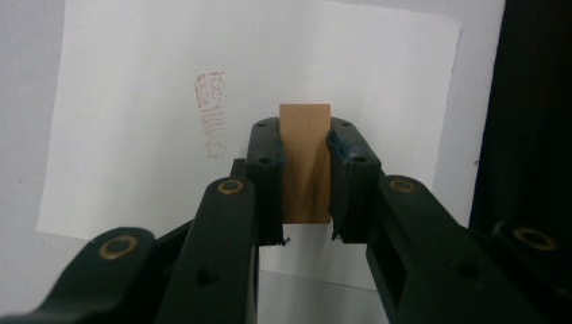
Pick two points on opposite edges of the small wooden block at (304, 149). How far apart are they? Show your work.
Physical span: about 4.0 cm
Endpoints: (304, 104), (304, 223)
Apparent span = 223 - 104 = 119 px
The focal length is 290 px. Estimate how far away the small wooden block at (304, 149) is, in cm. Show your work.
Distance from the camera = focal length * physical span / apparent span = 290 * 4.0 / 119 = 9.7 cm
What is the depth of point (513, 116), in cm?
10.4
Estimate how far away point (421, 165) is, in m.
0.11
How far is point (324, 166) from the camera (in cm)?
9.4
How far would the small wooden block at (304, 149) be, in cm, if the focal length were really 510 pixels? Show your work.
Distance from the camera = focal length * physical span / apparent span = 510 * 4.0 / 119 = 17.1 cm
